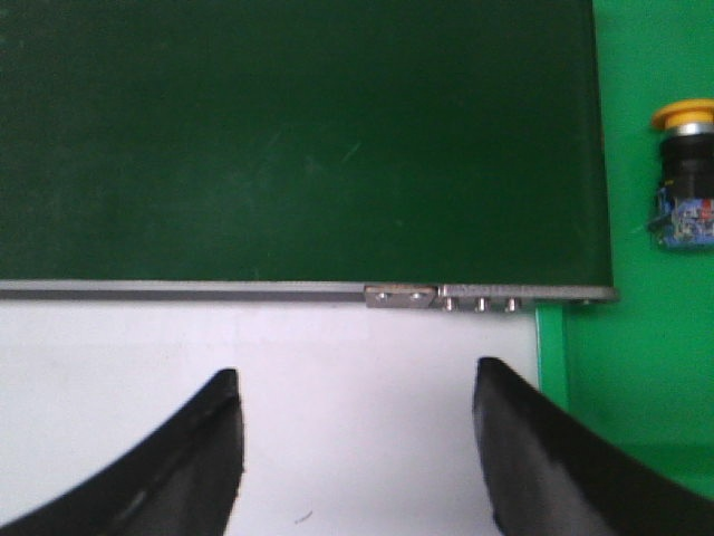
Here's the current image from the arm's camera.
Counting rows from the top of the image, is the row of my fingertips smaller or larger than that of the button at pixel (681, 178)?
larger
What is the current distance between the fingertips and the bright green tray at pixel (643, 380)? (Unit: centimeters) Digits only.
21.0
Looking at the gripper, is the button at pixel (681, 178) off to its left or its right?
right
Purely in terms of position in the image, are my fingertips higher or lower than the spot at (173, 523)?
higher
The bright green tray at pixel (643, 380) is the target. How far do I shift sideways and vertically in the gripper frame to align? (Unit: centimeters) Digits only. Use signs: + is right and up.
(14.0, -8.2)
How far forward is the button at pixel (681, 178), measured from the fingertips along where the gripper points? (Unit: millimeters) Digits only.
179
